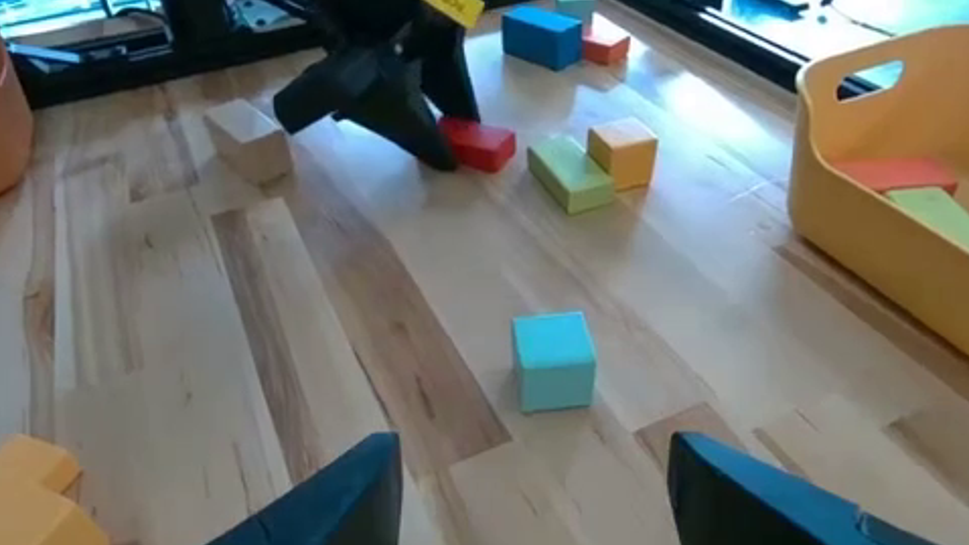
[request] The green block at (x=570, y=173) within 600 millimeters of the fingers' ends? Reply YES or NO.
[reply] YES.
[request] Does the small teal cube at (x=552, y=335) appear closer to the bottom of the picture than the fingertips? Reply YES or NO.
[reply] NO.
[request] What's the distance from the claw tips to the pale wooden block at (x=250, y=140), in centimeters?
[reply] Approximately 35.2 centimeters.
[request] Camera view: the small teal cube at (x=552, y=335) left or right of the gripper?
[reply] Right.
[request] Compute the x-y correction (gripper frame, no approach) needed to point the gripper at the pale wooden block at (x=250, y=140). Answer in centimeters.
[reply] 15.0 centimeters to the left; 3.3 centimeters up.
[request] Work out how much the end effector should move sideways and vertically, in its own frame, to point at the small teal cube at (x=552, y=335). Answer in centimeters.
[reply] 1.8 centimeters to the right; 3.4 centimeters down.
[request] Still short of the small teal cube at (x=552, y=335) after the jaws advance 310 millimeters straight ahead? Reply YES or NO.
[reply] NO.
